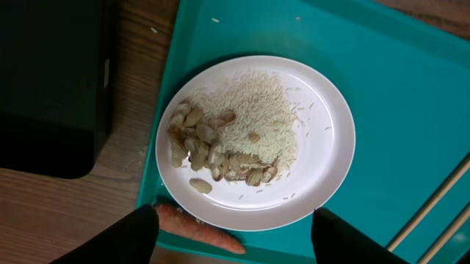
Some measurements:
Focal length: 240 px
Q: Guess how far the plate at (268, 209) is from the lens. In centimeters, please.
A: 27.1 cm
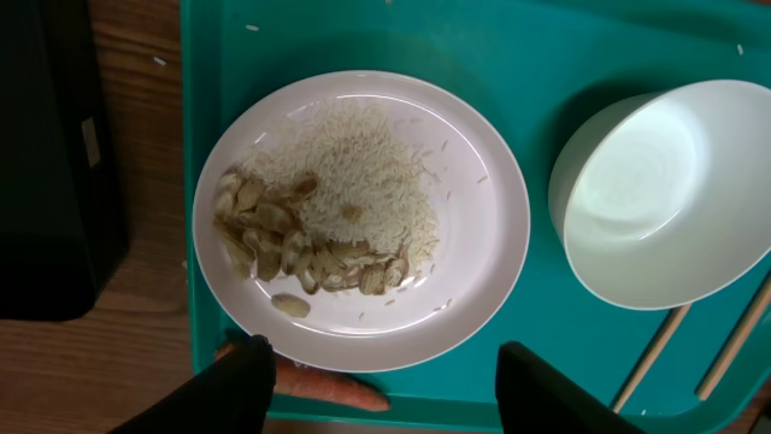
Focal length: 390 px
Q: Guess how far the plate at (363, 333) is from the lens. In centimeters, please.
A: 26.6 cm
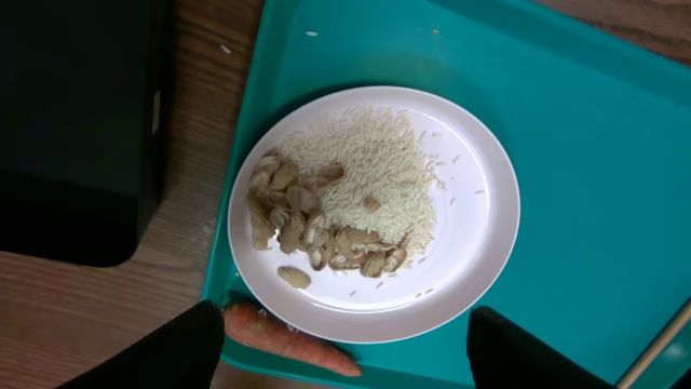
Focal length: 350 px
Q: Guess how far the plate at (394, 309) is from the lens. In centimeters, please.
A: 27.1 cm
